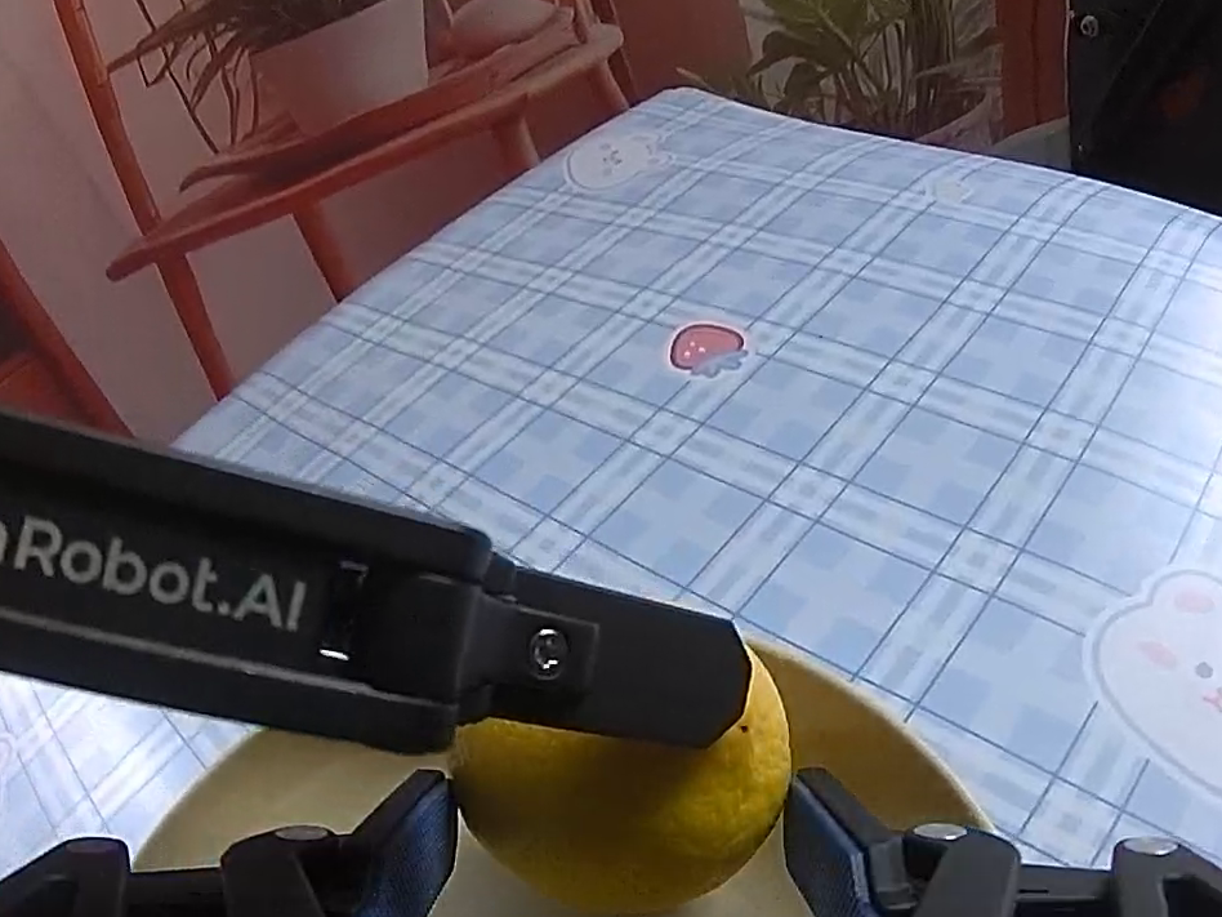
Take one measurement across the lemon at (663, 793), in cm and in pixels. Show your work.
Real span ≈ 4.2 cm
Edge pixels: (478, 840), (791, 761)
Span in the image = √((791 − 478)² + (840 − 761)²) = 323 px
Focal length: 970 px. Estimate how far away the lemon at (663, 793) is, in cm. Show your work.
Distance from the camera = focal length × real span ÷ span in the image = 970 × 4.2 ÷ 323 = 12.6 cm
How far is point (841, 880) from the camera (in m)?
0.103
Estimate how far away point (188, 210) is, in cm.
68.5
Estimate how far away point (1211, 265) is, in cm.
26.9
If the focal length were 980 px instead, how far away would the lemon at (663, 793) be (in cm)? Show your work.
Distance from the camera = focal length × real span ÷ span in the image = 980 × 4.2 ÷ 323 = 12.7 cm
